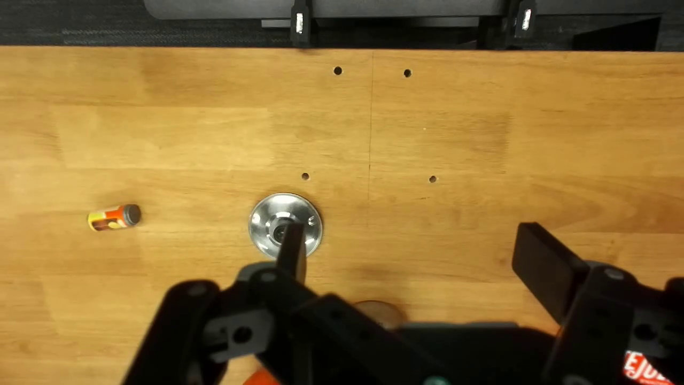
Straight-line distance, point (410, 289) to the lid at (264, 216): 222 mm.
The z-distance from the camera to point (456, 93) is 457 mm.
Straight-line distance, point (547, 259) to point (456, 93): 353 mm.
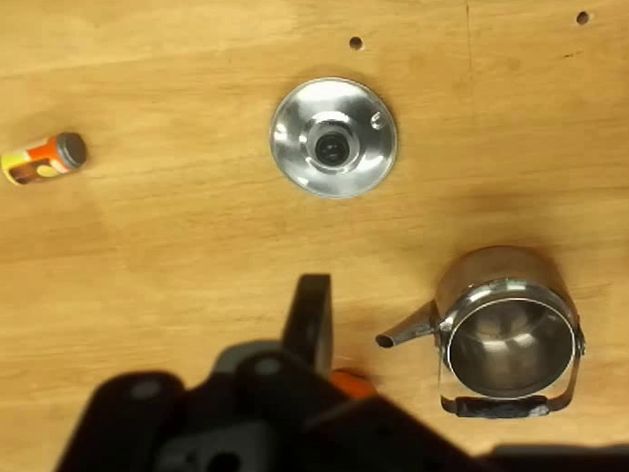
Straight-line distance, the small cylinder at (43, 159) to point (358, 320): 279 mm.
The z-distance from the camera to point (334, 366) is 619 mm.
Straight-line distance, point (212, 13) to point (496, 68): 204 mm.
